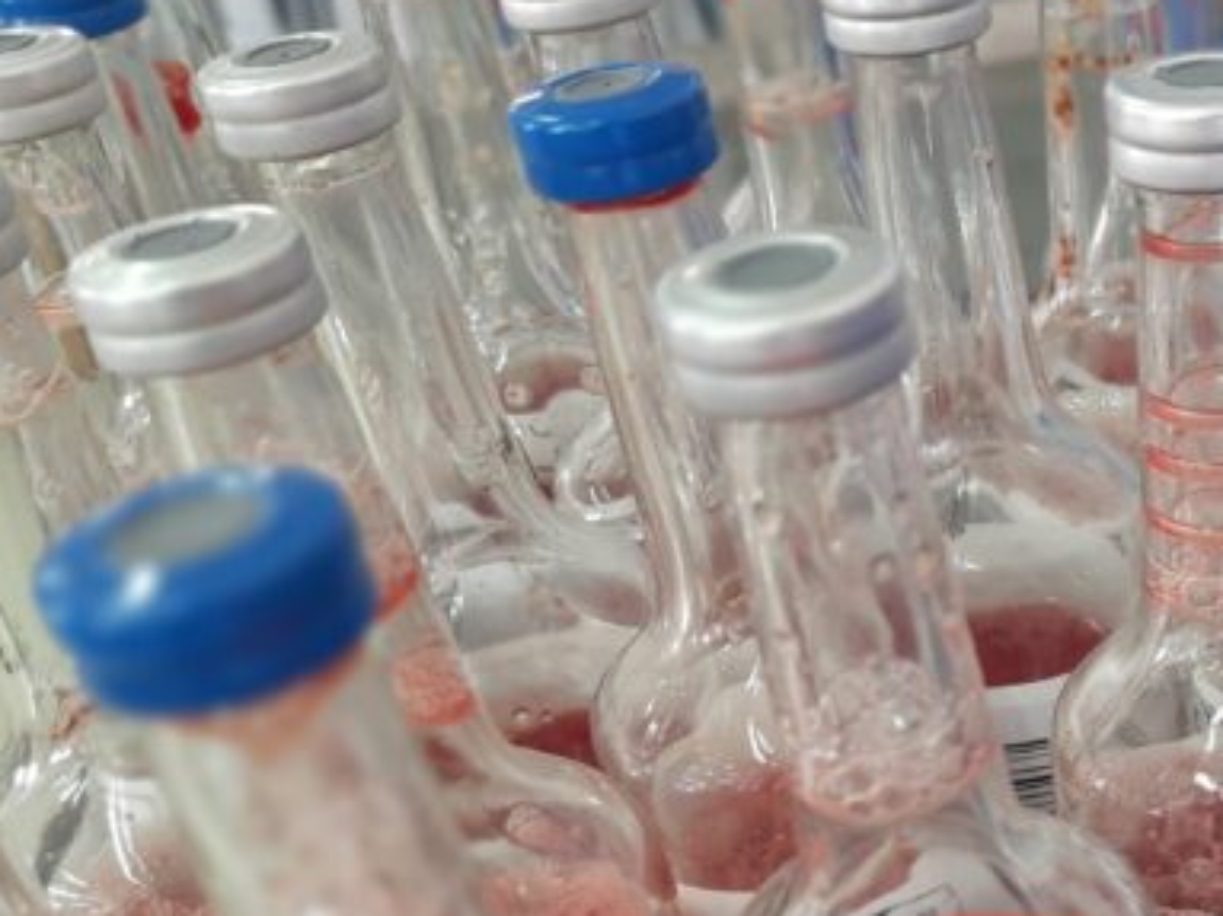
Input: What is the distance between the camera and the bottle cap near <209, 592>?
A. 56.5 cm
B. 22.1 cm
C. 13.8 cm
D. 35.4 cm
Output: B
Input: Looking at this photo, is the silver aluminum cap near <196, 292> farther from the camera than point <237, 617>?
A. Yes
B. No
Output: A
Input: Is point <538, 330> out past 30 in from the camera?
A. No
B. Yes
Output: A
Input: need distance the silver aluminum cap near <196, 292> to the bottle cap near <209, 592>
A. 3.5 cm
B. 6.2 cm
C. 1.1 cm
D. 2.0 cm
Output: B
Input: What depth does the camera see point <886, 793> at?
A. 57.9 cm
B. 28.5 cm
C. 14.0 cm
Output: B
